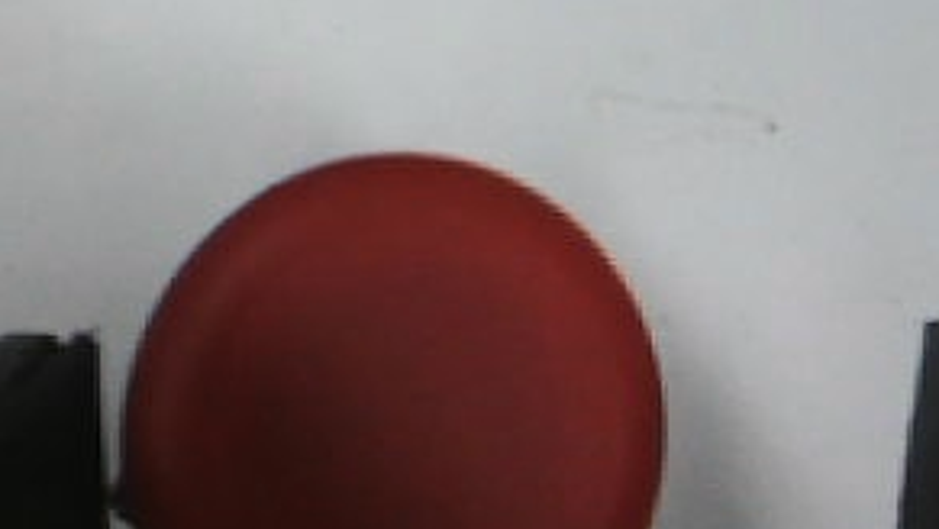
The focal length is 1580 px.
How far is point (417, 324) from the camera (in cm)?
10.9
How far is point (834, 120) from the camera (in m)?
0.201
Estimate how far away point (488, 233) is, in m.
0.112
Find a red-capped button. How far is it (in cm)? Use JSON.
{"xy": [395, 398], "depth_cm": 10.8}
